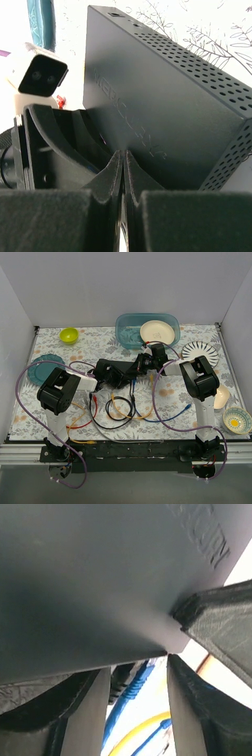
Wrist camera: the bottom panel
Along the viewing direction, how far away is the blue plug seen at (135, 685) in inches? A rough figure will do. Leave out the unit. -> 6
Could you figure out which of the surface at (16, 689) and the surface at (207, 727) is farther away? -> surface at (16, 689)
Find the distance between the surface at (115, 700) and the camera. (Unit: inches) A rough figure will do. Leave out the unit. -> 7
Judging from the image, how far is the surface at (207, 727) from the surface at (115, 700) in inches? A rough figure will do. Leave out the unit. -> 4
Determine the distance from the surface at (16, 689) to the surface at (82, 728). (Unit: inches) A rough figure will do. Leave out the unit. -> 1
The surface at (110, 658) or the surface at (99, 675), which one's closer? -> surface at (110, 658)
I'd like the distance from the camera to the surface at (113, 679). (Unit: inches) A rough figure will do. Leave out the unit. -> 6
